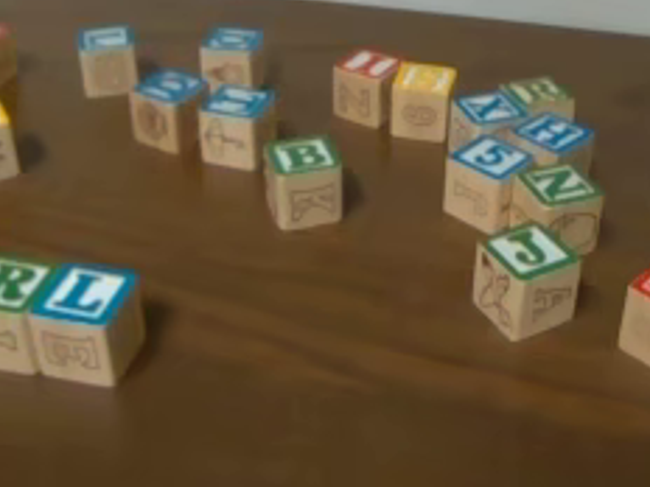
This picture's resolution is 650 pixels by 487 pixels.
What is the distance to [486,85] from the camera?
1.744 ft

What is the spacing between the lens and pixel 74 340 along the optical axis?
1.096ft

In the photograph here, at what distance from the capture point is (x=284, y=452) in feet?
1.051

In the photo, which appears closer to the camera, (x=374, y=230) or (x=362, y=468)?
(x=362, y=468)

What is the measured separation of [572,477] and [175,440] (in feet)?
0.443

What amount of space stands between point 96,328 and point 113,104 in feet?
0.734

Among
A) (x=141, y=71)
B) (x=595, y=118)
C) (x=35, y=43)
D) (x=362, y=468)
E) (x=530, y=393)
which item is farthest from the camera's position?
(x=35, y=43)

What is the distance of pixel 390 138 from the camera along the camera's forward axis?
482 millimetres

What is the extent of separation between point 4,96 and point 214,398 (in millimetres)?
276

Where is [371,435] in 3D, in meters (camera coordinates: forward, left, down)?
(0.325, -0.017, 0.066)

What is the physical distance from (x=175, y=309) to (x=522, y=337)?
0.140 m

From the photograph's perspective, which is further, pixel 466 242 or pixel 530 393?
pixel 466 242

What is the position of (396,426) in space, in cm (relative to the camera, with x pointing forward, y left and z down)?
(32.8, -2.6, 6.4)

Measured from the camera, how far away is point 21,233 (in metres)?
0.422

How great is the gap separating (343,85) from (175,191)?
0.361 ft

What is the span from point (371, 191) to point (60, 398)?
0.577ft

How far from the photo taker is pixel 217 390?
0.344m

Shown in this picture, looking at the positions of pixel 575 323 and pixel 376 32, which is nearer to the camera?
pixel 575 323

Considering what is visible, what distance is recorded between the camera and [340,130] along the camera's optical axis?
1.613ft

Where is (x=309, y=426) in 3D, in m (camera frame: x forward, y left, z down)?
(0.329, 0.005, 0.063)

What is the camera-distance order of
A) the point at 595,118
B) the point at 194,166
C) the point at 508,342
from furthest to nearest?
the point at 595,118 → the point at 194,166 → the point at 508,342

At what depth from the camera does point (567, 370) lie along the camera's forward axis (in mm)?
347

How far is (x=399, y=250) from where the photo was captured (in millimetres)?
407
